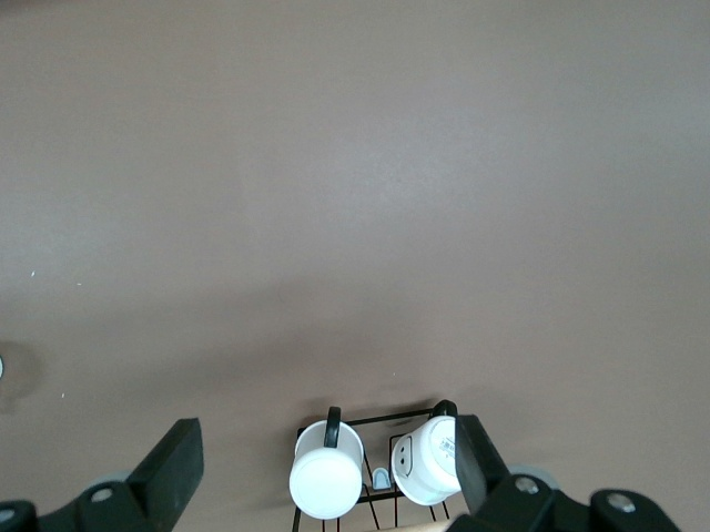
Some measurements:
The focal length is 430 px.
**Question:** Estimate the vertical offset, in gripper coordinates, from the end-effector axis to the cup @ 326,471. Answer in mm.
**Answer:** Down: 217 millimetres

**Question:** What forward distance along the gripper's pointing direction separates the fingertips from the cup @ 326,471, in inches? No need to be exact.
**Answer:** 12 inches

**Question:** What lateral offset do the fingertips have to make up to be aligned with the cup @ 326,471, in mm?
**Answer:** Left: 23 millimetres

